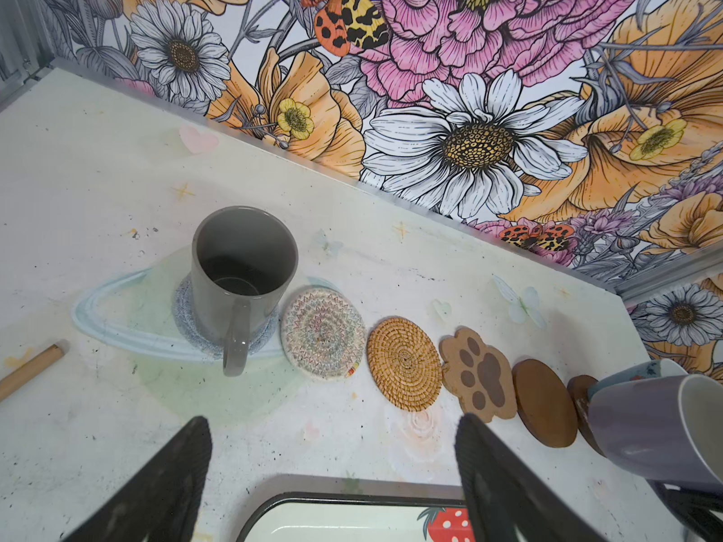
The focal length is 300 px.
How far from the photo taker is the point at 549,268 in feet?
2.201

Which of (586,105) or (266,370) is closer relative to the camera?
(266,370)

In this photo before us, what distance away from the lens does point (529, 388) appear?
459 millimetres

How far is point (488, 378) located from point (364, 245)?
243 mm

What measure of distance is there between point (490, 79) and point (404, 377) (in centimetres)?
38.4

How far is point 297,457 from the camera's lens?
29.0 cm

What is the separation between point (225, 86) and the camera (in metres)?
0.426

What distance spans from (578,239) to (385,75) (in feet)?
1.716

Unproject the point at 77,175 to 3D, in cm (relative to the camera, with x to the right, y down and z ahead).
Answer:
(-31.8, -10.0, 31.0)

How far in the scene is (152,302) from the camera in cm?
28.9

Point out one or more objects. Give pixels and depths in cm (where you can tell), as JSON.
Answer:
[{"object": "grey cup", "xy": [241, 277]}, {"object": "lavender cup", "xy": [673, 432], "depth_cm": 30.0}]

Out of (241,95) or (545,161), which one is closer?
(241,95)

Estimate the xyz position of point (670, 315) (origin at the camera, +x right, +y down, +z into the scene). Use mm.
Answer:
(667, 90, 728)

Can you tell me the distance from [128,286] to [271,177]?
23.3cm

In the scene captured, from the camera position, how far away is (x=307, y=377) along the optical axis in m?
0.329

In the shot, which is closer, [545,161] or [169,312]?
[169,312]

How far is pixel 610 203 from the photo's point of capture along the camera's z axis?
1.937ft

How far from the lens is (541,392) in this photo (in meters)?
0.466
